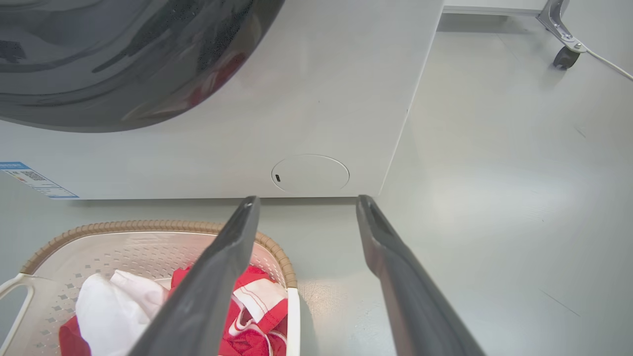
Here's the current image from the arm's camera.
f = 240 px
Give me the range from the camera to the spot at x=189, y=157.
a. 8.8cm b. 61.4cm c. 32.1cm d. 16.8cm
c. 32.1cm

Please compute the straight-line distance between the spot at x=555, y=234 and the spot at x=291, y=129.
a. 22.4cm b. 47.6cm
b. 47.6cm

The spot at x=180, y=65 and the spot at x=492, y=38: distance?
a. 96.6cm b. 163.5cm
a. 96.6cm

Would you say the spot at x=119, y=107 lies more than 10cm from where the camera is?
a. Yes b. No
a. Yes

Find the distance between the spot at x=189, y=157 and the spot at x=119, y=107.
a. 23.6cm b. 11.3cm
b. 11.3cm

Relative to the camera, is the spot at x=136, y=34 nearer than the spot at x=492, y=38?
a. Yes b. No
a. Yes

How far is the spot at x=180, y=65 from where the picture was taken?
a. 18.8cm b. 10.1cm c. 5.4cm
a. 18.8cm

